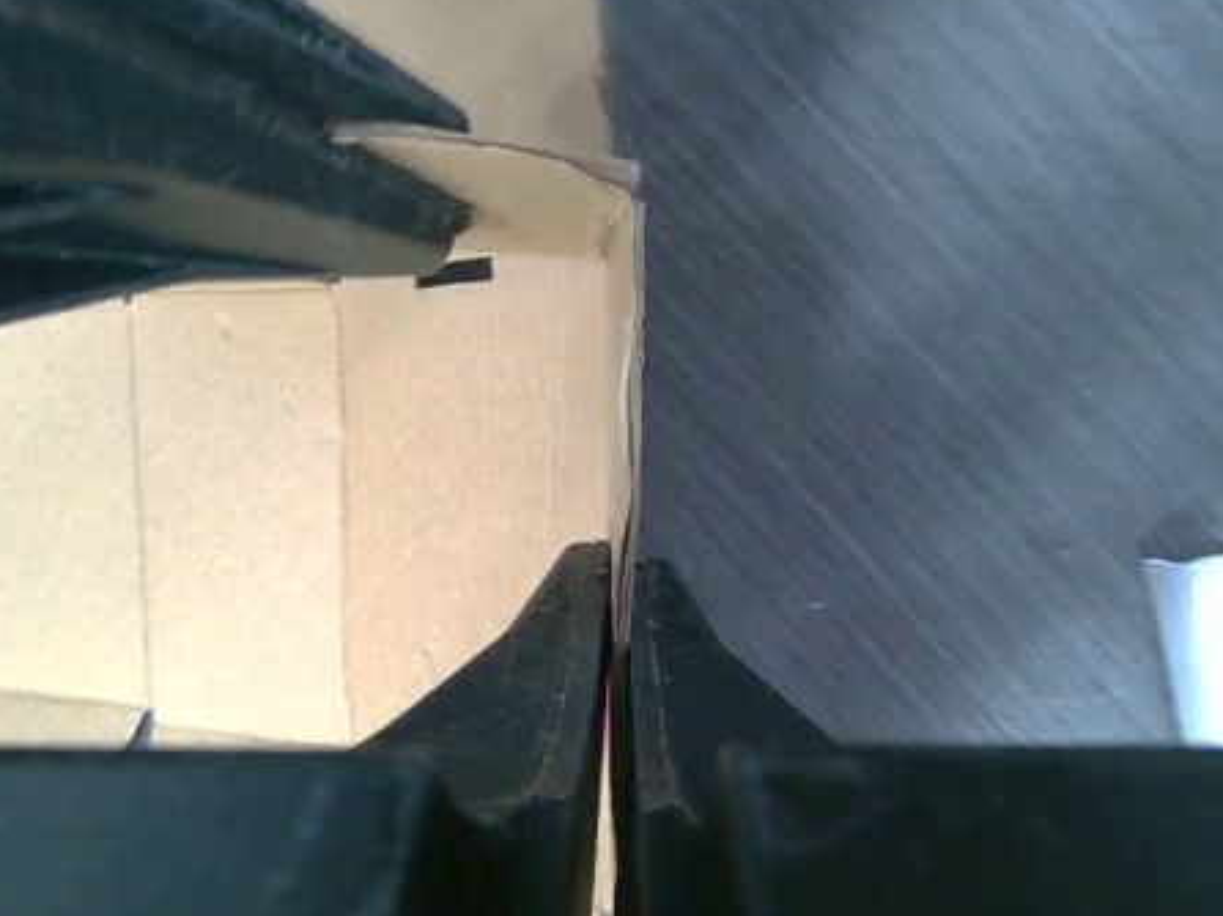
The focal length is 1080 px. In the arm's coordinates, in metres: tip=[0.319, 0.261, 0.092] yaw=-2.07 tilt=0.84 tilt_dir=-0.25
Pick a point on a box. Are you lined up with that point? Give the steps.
Box: pixel (212, 511)
Spot straight below the gripper: (719, 507)
Gap right in the image ≈ -0.108 m
Gap up in the image ≈ -0.003 m
Image right, in the arm's axes = (cos(yaw), sin(yaw)) = (cos(-2.07), sin(-2.07)) = (-0.479, -0.878)
Image up, in the arm's axes = (-sin(yaw), cos(yaw)) = (0.878, -0.479)
Move = gap right × image right + gap up × image up = -0.108 × (-0.479, -0.878) + (-0.003) × (0.878, -0.479) = (0.049, 0.096) m
Target = tip + move = (0.319, 0.261) + (0.049, 0.096) = (0.368, 0.357) m
Length of the move = √(0.049² + 0.096²) = 0.108 m
Lined up (within 0.02 m)? 0.108 ≥ 0.02, so no
